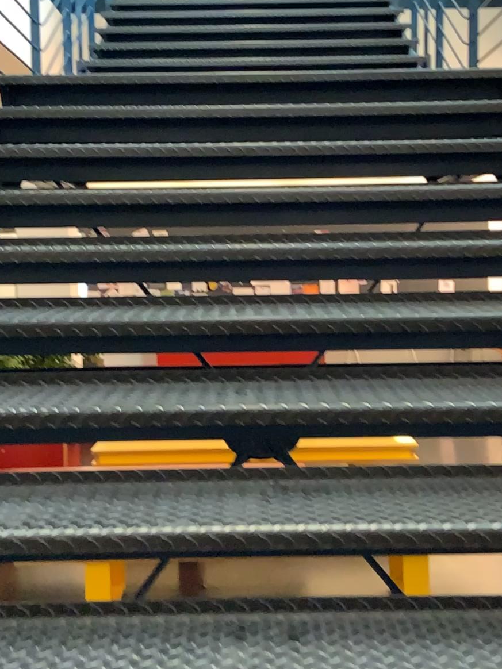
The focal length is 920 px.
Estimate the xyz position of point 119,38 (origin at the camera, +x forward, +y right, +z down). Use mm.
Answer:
(3998, -571, -1291)

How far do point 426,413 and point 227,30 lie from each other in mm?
2714

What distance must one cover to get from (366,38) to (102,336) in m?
2.44

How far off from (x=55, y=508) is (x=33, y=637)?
0.85 feet

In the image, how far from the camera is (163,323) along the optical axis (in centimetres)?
225

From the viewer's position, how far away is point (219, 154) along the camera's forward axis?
10.6 feet

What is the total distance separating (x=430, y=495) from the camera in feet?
5.81

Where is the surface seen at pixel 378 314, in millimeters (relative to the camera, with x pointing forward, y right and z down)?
(2271, 317, -49)

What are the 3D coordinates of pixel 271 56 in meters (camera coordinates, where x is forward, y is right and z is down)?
(3.94, 0.09, -1.20)

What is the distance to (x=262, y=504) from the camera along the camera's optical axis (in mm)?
1777

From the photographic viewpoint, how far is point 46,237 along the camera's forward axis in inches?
101

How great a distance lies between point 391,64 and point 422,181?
998 mm

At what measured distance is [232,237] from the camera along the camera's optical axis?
2620 mm

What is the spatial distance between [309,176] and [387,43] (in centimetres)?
124

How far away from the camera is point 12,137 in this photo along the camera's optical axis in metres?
3.20

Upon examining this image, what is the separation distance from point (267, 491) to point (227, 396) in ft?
0.83

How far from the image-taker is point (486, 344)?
7.27 ft

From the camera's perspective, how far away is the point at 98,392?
79.8 inches
